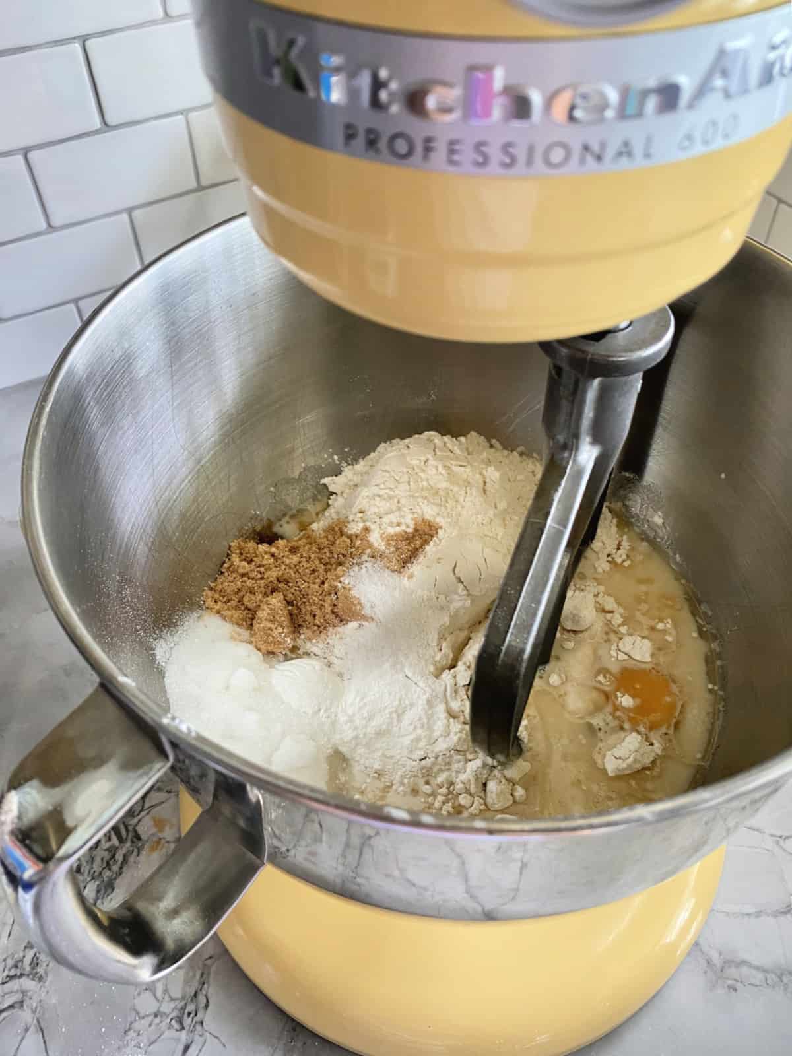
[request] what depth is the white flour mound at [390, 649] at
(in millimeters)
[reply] 446
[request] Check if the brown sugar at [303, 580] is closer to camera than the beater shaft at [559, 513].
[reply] no
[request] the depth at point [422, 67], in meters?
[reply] 0.256
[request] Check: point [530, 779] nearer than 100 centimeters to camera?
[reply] yes
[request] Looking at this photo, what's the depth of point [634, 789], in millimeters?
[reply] 424
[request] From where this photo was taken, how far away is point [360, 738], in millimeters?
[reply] 425
